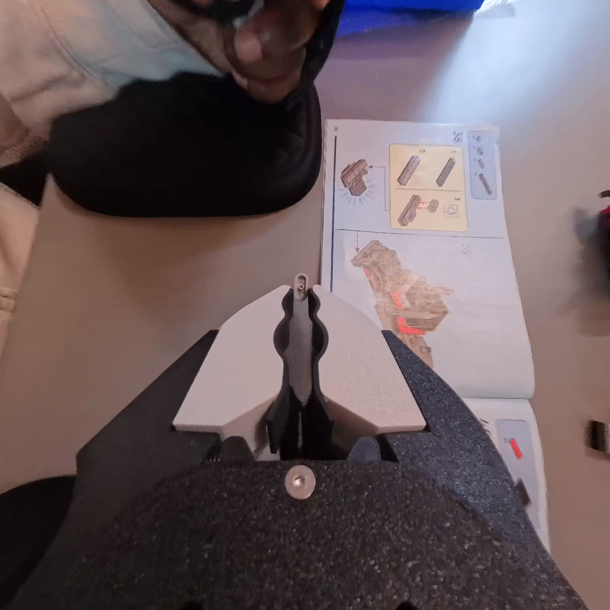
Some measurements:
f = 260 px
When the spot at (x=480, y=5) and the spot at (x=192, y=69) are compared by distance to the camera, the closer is the spot at (x=192, y=69).
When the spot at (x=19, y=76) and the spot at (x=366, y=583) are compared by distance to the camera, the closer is the spot at (x=366, y=583).
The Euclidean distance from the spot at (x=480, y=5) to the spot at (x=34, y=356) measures 16.5 inches.
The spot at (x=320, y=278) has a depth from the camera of 6.7 inches.
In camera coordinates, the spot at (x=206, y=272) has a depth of 6.7 inches.
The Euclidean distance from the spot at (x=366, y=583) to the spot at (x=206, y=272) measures 6.5 inches.
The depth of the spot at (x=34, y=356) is 6.2 inches.
